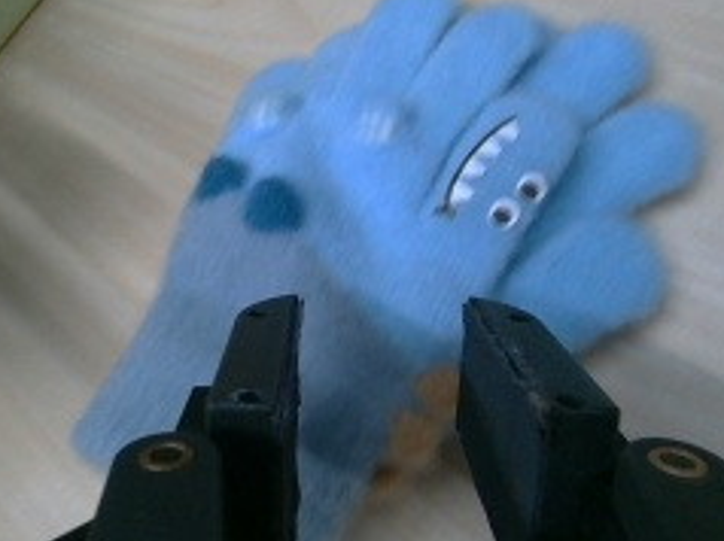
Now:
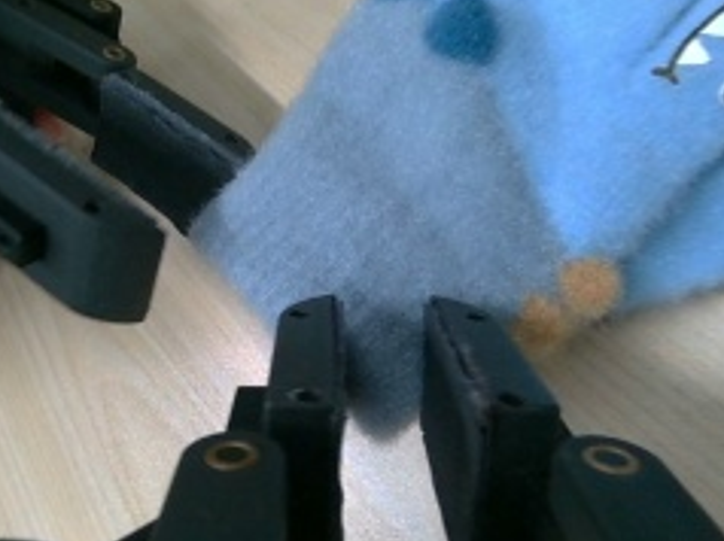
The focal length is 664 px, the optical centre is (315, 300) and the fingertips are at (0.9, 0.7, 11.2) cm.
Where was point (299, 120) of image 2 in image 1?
[160, 317]
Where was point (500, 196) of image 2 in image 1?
[344, 332]
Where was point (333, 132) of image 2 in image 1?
[192, 318]
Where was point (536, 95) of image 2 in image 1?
[349, 245]
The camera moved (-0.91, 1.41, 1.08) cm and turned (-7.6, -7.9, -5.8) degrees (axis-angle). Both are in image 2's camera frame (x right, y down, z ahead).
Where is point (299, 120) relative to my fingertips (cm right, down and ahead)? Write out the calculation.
Same point in image 1: (160, 317)
Lens distortion: small
Corrected for the turn = (160, 317) rotated by (7.6, 7.9, 5.8) degrees = (257, 218)
Disparity in y = 218 - 120 = 98 px
Pixels from centre = 218 - 300 = -82 px
Depth = (focal length * move down - pixels from centre * move ahead) / disparity = (664 * 1.41 - (-82) * 1.08) / 98 = (936.24 - (-88.56)) / 98 = 1024.8 / 98 = 10.5 cm
Right of the camera = (x - centre x) * depth / focal length = (299 - 315) * 10.5 / 664 = -0.3 cm
Down from the camera = (y - centre y) * depth / focal length = (120 - 300) * 10.5 / 664 = -2.8 cm
From the fingertips = (right, down, depth) - fingertips = (-0.3, -2.8, 10.5) - (0.9, 0.7, 11.2) = (-1.2, -3.5, -0.7) cm
Between the fingers? no
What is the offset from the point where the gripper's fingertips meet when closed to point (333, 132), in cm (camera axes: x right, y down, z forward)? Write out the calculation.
Same point in image 1: (192, 318)
Lens distortion: small
Corrected for the turn = (192, 318) rotated by (7.6, 7.9, 5.8) degrees = (288, 222)
Disparity in y = 222 - 132 = 90 px
Pixels from centre = 222 - 300 = -78 px
Depth = (focal length * move down - pixels from centre * move ahead) / disparity = (664 * 1.41 - (-78) * 1.08) / 90 = (936.24 - (-84.24)) / 90 = 1020.48 / 90 = 11.3 cm
Right of the camera = (x - centre x) * depth / focal length = (333 - 315) * 11.3 / 664 = 0.3 cm
Down from the camera = (y - centre y) * depth / focal length = (132 - 300) * 11.3 / 664 = -2.9 cm
From the fingertips = (right, down, depth) - fingertips = (0.3, -2.9, 11.3) - (0.9, 0.7, 11.2) = (-0.6, -3.6, 0.1) cm
Between the fingers? no
